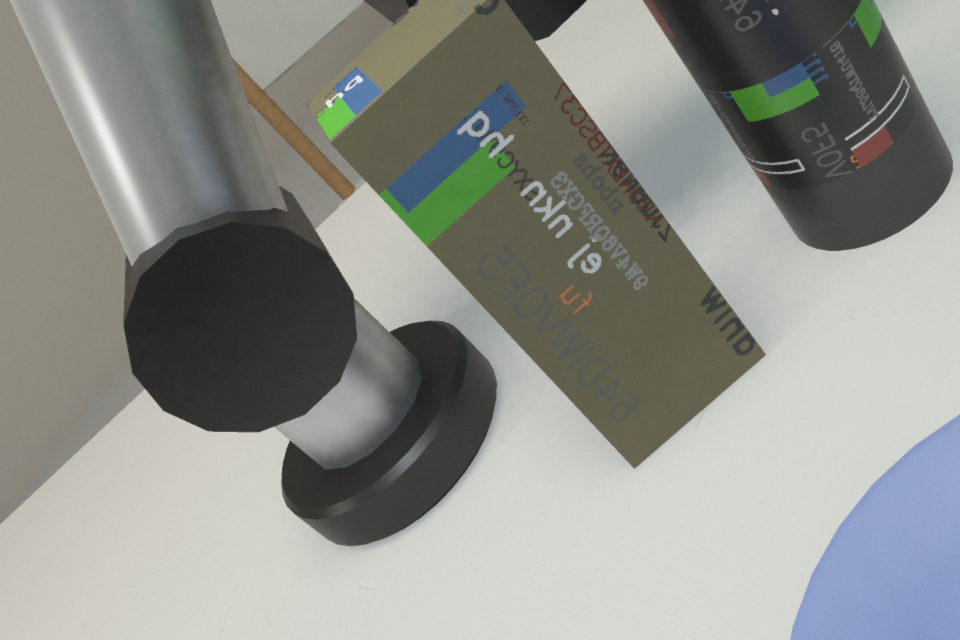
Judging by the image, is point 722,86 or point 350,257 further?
point 350,257

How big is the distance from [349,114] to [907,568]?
9.26 inches

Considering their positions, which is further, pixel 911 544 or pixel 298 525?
pixel 298 525

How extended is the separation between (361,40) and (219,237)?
393.5 cm

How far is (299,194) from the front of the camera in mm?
3300

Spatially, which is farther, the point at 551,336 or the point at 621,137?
the point at 621,137

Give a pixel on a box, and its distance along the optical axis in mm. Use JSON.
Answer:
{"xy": [537, 217], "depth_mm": 357}

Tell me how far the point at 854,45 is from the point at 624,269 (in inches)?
4.92

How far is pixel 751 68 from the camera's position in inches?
14.68

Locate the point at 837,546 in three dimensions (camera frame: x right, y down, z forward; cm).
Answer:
(11.5, 7.3, 30.2)

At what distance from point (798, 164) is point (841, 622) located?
0.195 meters

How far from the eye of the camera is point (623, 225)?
1.210 feet

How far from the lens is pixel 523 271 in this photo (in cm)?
36.4

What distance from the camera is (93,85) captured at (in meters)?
0.398

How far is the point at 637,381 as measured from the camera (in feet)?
1.314

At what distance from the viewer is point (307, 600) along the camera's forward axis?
1.674 feet

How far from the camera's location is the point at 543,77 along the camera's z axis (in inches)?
13.22

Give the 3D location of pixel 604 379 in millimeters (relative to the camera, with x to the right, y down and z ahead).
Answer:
(52, 25, 395)
